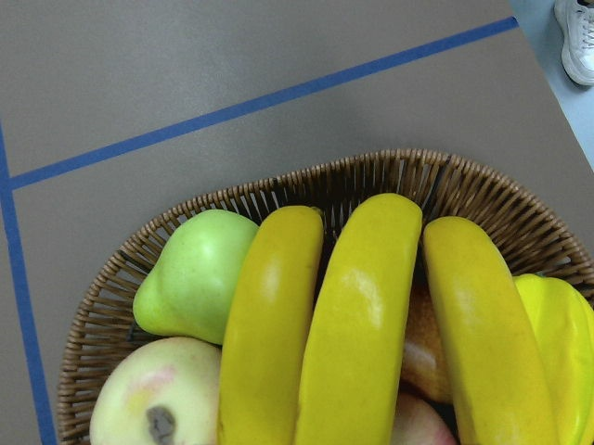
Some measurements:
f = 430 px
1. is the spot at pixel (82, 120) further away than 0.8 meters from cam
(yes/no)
No
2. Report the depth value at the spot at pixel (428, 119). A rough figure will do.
About 30 centimeters from the camera.
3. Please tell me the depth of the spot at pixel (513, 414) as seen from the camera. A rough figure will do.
Depth: 15 centimeters.
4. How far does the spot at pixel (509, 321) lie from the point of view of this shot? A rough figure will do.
Looks like 16 centimeters.
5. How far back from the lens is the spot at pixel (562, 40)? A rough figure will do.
It's 102 centimeters away.
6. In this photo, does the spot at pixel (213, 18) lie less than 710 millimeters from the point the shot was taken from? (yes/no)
Yes
